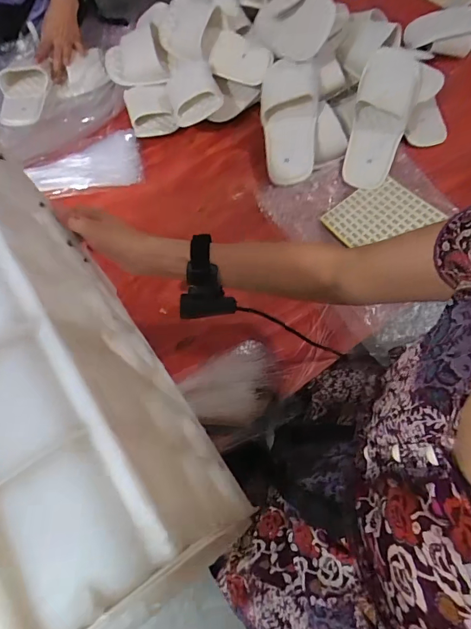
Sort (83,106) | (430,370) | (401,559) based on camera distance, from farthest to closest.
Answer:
(83,106) > (430,370) > (401,559)

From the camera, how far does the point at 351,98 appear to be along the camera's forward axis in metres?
0.80

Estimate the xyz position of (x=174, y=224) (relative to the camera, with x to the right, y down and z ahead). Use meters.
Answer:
(-0.113, -0.167, 0.780)

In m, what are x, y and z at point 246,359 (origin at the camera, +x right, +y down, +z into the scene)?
(0.016, 0.068, 0.632)

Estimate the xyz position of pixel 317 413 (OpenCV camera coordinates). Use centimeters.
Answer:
(11.5, 13.8, 59.0)

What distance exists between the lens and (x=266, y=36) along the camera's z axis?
759 millimetres

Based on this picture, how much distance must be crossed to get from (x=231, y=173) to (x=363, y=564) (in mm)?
675

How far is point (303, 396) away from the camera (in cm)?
62.6

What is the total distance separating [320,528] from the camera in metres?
0.46

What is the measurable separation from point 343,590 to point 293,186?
591 millimetres

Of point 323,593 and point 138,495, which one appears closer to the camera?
point 138,495

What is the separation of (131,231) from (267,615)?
1.516 feet

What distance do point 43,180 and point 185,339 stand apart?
454mm

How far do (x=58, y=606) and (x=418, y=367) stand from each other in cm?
27.3

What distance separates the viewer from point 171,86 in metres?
0.84

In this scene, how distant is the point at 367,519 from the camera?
316 millimetres

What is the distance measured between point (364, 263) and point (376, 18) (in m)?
0.65

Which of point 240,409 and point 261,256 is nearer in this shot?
point 261,256

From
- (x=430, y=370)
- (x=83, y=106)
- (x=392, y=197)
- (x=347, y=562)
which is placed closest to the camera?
(x=430, y=370)

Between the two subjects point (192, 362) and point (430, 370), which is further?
point (192, 362)

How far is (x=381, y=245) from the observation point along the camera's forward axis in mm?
429

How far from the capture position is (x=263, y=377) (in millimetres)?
627

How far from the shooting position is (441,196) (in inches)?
28.72
